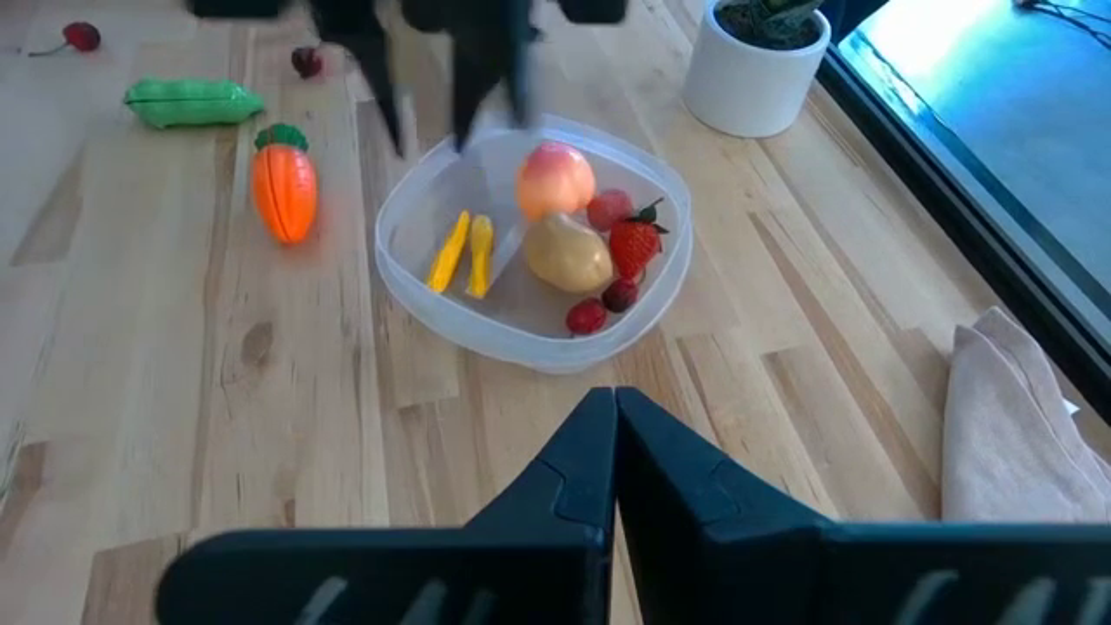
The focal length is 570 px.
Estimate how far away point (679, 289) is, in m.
0.376
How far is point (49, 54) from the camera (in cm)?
47.3
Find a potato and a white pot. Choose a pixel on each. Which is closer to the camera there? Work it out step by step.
Potato: pixel (568, 261), depth ≈ 33.8 cm
White pot: pixel (747, 85), depth ≈ 45.4 cm
Compare the depths: 33.8 < 45.4
Closer to the camera: potato
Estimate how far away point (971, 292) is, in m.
0.402
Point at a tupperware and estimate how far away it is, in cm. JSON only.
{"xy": [507, 327], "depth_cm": 31.5}
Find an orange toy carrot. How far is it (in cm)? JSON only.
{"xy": [283, 174], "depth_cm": 35.6}
